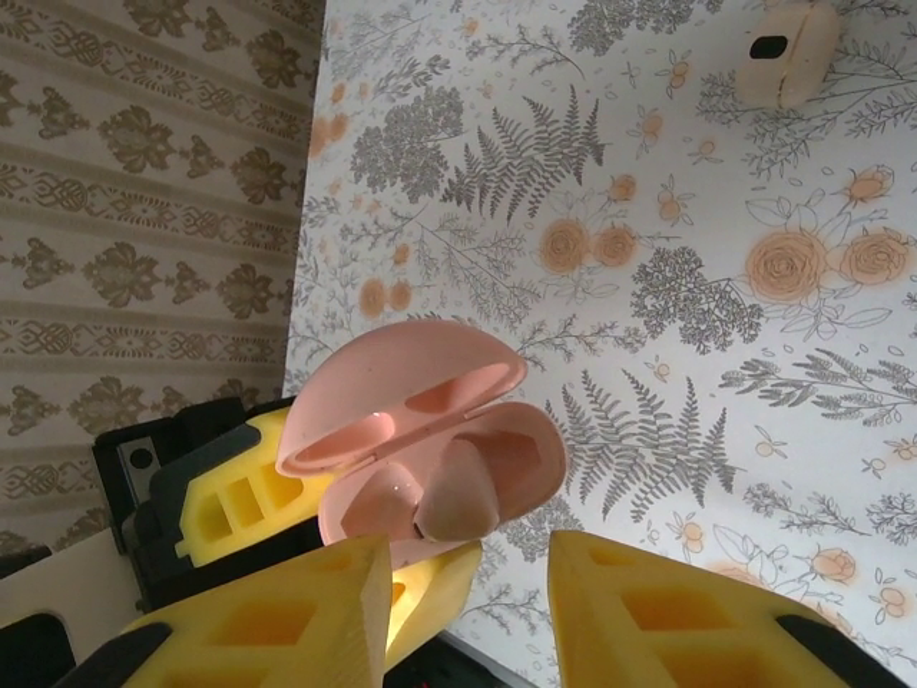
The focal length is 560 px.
- In the camera's frame, with x forward, y left, z up, what is the (x, y, z) position of the earbud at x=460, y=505 in m?
= [0.095, 0.000, -0.027]
- Estimate the camera-relative 3D coordinates of the case lid. Units: m. Axes: x forward, y left, z up.
= [0.092, 0.009, -0.005]
